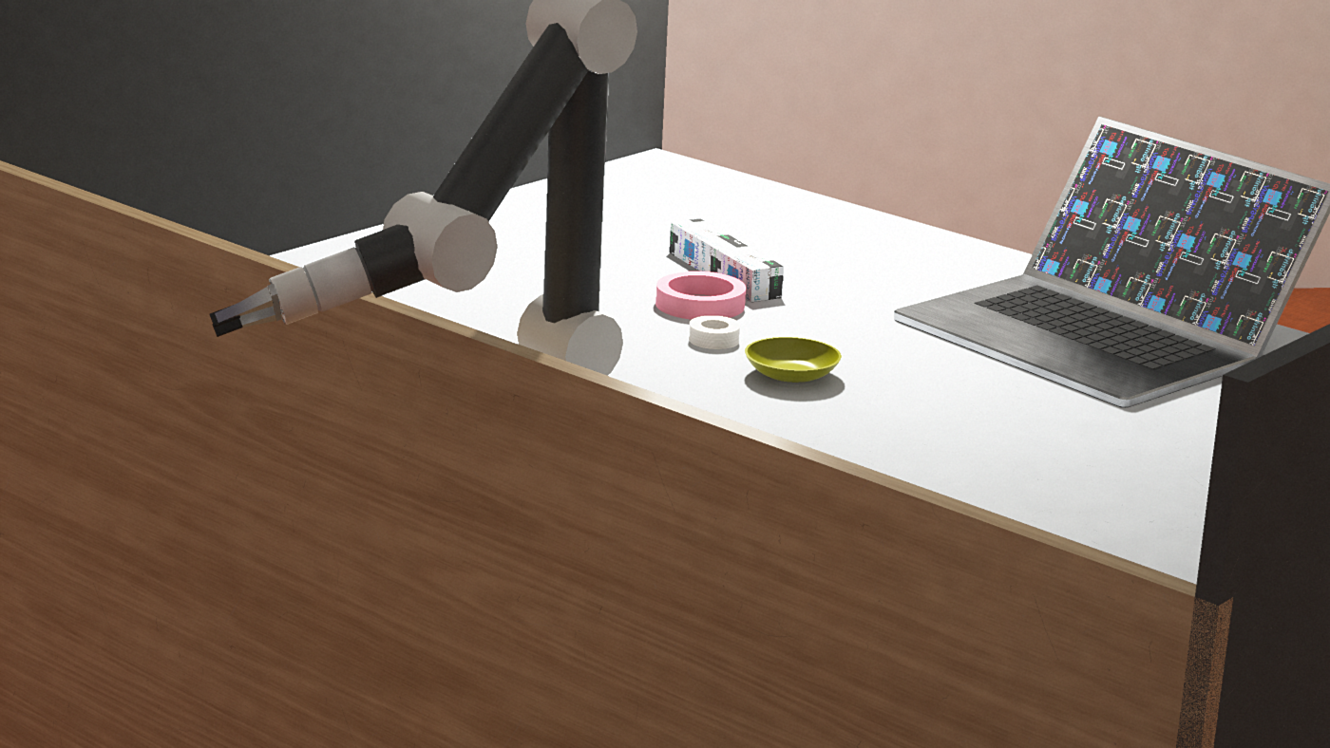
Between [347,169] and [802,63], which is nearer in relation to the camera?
[347,169]

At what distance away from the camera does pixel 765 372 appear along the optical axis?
2898mm

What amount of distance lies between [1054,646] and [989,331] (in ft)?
3.415

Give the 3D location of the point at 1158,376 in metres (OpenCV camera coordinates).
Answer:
(0.536, 0.003, 2.947)

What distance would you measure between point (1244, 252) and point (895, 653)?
109.5 cm

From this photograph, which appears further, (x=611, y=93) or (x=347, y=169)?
(x=611, y=93)

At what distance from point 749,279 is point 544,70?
2.348 feet

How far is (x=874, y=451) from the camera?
2.741 meters

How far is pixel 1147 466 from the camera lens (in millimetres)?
2735

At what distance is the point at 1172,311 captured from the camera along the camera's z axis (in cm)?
311.0

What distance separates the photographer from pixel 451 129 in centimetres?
341.6

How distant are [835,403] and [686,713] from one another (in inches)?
24.07

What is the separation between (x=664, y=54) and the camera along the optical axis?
3698mm

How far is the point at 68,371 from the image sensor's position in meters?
2.811

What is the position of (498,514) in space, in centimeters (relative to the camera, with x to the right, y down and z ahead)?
(-14.9, 12.5, 242.8)

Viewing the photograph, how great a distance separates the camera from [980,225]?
593.3 centimetres

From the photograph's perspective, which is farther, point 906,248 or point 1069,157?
point 1069,157
